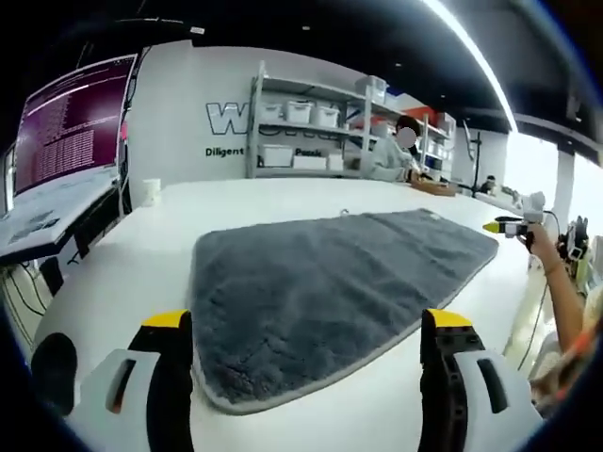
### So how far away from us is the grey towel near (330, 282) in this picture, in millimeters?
Roughly 237 millimeters.

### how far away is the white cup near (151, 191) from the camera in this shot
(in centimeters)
It's about 49.7 centimeters away.

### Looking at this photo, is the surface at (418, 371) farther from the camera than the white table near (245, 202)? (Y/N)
N

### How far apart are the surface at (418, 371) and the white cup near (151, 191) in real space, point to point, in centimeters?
It comes to 74.3 centimeters.

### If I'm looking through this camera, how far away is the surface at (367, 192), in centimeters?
Maybe 89.7 centimeters.

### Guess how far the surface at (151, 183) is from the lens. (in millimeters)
Approximately 491 millimeters.

